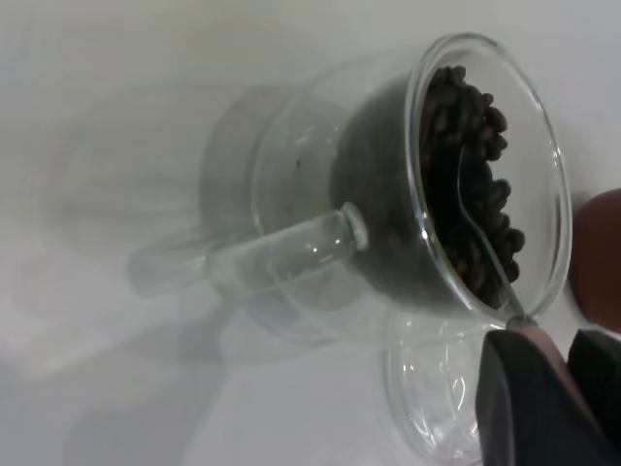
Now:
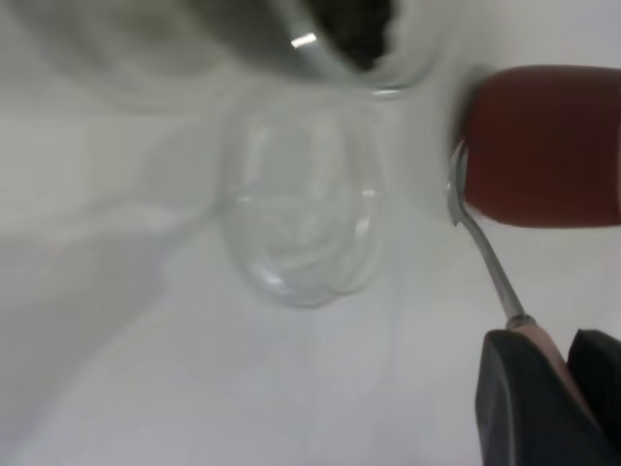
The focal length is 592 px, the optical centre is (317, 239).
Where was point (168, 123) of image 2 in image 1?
[331, 336]
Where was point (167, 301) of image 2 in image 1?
out of view
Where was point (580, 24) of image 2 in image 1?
out of view
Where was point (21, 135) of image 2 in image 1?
[240, 381]
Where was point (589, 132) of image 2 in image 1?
out of view
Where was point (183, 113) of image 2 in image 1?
[341, 323]
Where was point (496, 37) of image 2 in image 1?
[573, 164]
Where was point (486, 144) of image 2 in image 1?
[591, 267]
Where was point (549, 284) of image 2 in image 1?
out of view
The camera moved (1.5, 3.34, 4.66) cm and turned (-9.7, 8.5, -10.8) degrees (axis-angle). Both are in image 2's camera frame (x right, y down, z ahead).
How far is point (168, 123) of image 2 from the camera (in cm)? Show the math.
Same point in image 1: (331, 336)
Lens distortion: small
Without the rotation = (331, 336) rotated by (9.7, -8.5, 10.8) degrees = (234, 228)
Disparity in y = 228 − 123 = 105 px
Pixels from centre = 228 − 239 = -11 px
Depth = (focal length × move down − pixels from centre × move ahead) ÷ disparity = (592 × 3.34 − (-11) × 4.66) ÷ 105 = (1977.28 − (-51.26)) ÷ 105 = 2028.54 ÷ 105 = 19.3 cm
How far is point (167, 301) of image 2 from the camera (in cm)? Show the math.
Same point in image 1: out of view, so can't triangulate
Depth ≈ 20.1 cm
